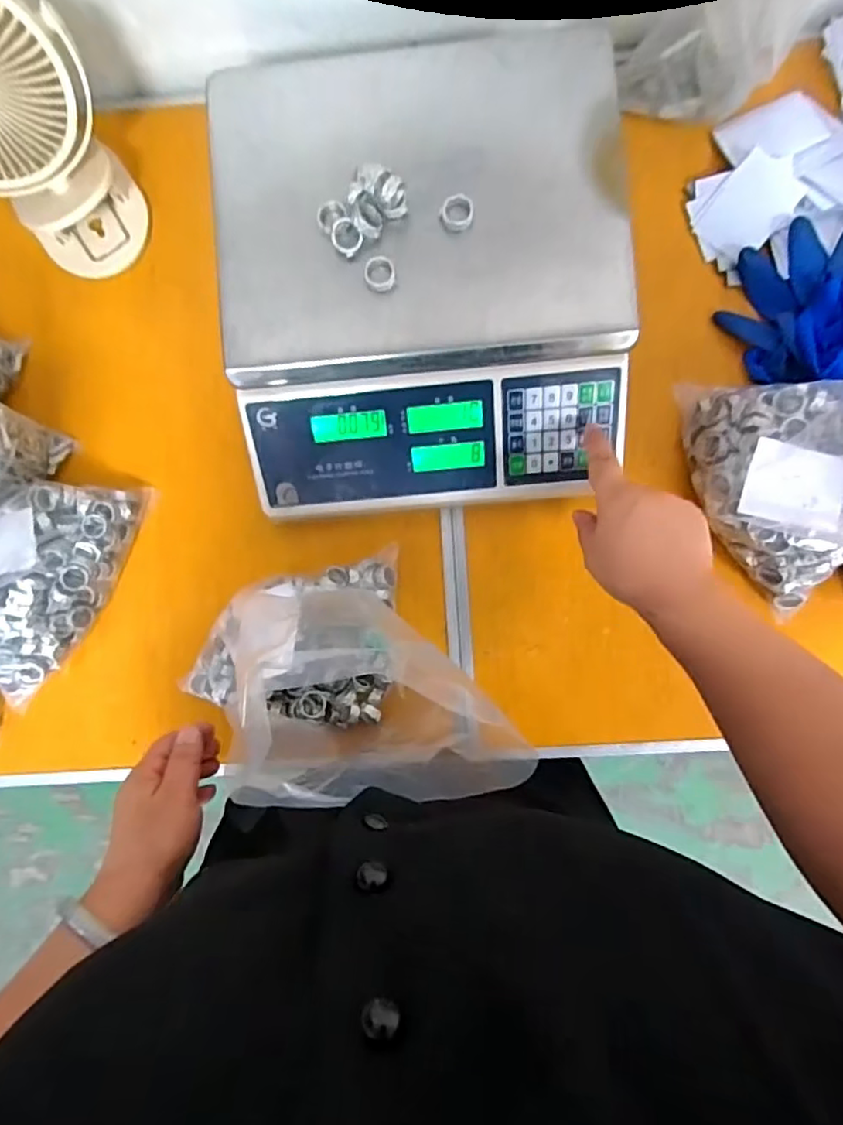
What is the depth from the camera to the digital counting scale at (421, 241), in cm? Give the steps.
Edges: (421, 43), (421, 507)
Actual span across the view: about 34.9 cm
Span in pixels = 507 - 43 = 464 px
Focal length: about 610 px
Distance from the camera = focal length * actual span / span in pixels = 610 * 34.9 / 464 = 45.9 cm
